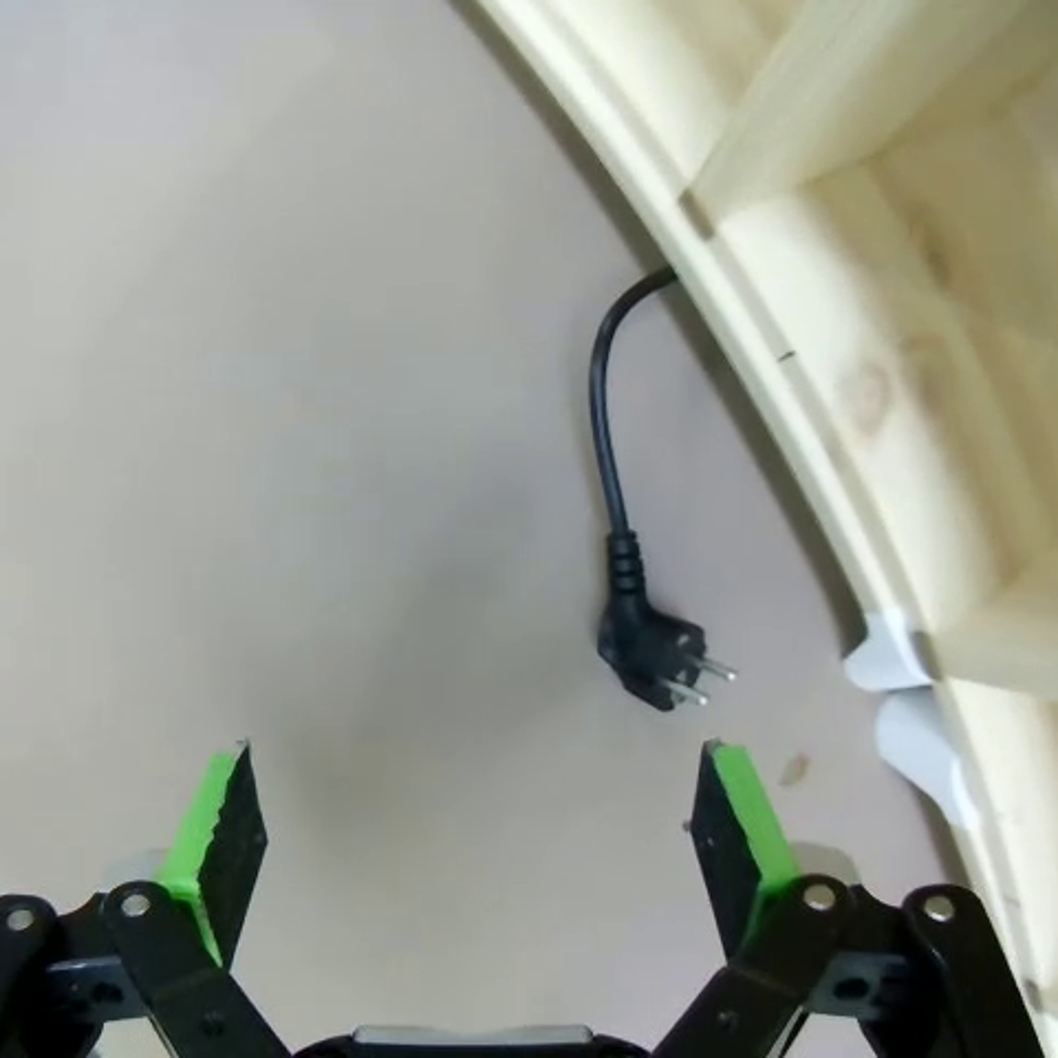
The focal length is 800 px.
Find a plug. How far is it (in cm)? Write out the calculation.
Position in the image: (655, 649)
Opposite edges: (602, 658), (665, 613)
Span in the image = sqrt((665 - 602)^2 + (658 - 613)^2) = 77 px
True span ≈ 3.0 cm
Distance from the camera = focal length * true span / span in the image = 800 * 3.0 / 77 = 31.2 cm
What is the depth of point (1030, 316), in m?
0.257
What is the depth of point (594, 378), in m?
0.316
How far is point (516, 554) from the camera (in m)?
0.322
